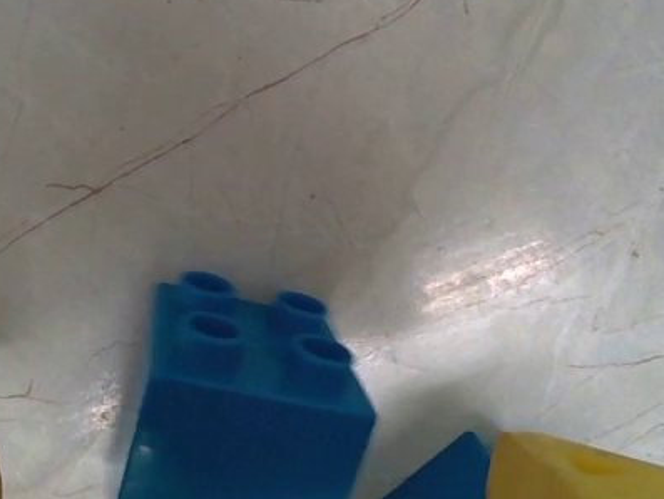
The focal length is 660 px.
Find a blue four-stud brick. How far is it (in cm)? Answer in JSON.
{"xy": [250, 437], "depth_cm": 8.9}
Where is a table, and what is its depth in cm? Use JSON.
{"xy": [218, 67], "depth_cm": 10.3}
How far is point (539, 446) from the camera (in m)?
0.082
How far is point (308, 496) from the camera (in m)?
0.093
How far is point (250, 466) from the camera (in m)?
0.090
